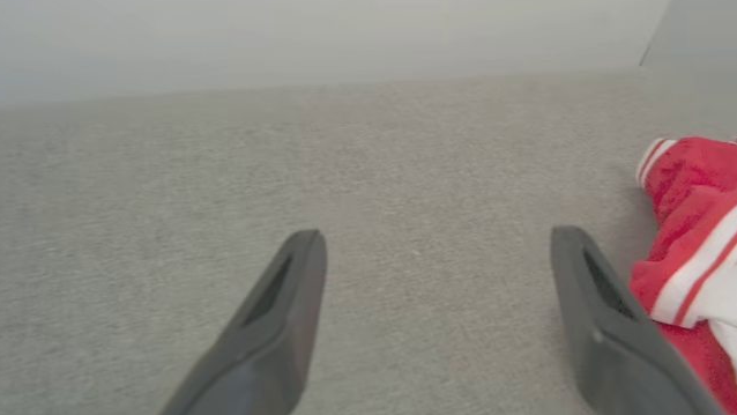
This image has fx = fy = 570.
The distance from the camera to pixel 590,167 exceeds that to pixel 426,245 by 6 cm.
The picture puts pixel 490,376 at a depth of 27 cm.
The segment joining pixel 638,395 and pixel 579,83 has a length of 45 cm.
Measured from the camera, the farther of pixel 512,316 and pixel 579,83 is pixel 579,83.
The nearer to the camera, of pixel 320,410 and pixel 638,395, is pixel 638,395.
